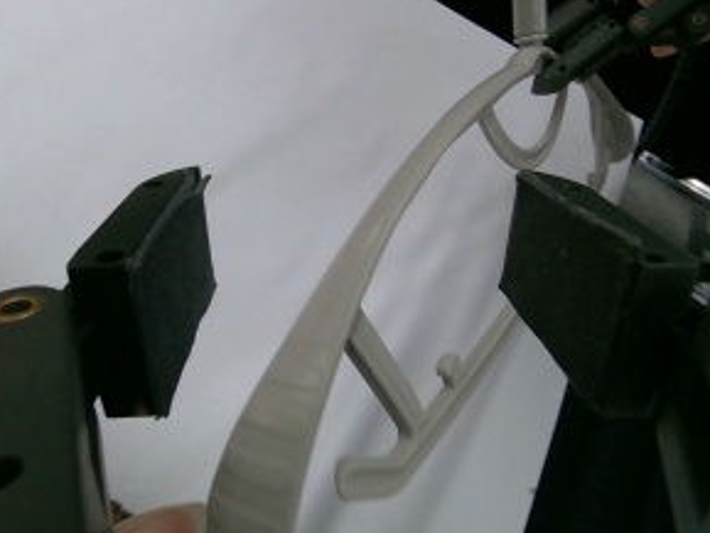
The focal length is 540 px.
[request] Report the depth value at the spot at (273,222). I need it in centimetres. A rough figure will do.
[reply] The camera is separated from the spot at (273,222) by 35 centimetres.
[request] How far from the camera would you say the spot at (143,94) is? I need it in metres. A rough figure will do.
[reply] The distance between the lens and the spot at (143,94) is 0.37 metres.
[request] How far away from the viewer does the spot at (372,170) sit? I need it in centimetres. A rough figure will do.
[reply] Looking through the camera, the spot at (372,170) is about 40 centimetres away.
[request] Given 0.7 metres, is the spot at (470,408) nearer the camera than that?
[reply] Yes
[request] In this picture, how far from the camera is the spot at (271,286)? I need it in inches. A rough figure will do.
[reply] The distance from the camera to the spot at (271,286) is 13 inches.
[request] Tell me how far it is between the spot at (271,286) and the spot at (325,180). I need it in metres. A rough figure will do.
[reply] The spot at (271,286) and the spot at (325,180) are 0.10 metres apart.
